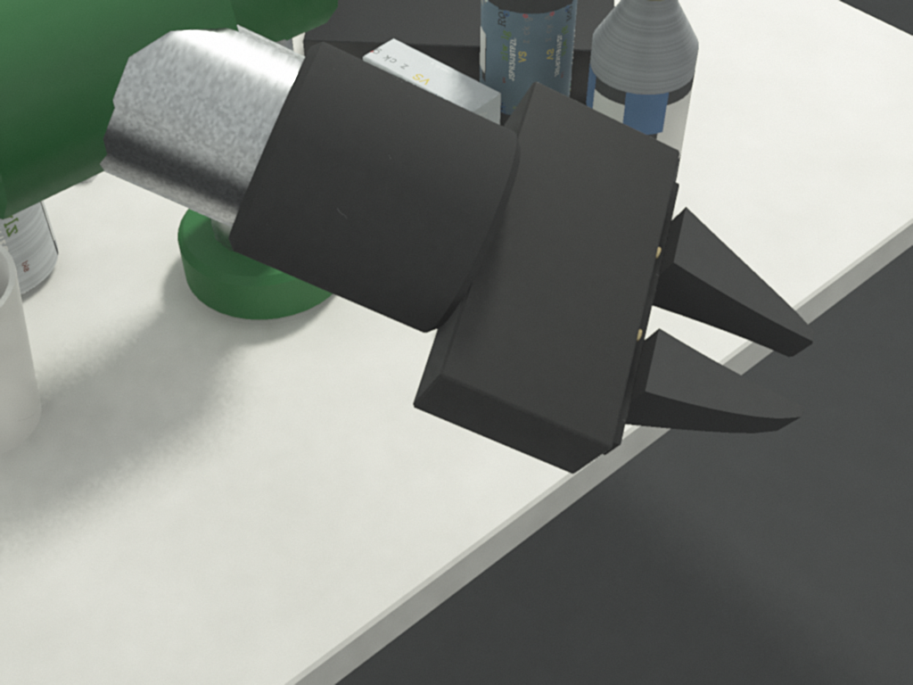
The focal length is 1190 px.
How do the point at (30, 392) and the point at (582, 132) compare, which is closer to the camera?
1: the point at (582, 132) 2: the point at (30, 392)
1
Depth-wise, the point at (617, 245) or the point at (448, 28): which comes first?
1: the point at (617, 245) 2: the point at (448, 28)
1
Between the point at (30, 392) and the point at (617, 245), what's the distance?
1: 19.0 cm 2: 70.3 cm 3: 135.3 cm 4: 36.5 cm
4
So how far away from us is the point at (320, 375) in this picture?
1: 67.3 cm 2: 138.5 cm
1
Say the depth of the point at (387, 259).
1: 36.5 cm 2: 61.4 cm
1
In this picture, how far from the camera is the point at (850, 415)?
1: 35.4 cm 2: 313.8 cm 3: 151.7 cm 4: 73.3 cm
3
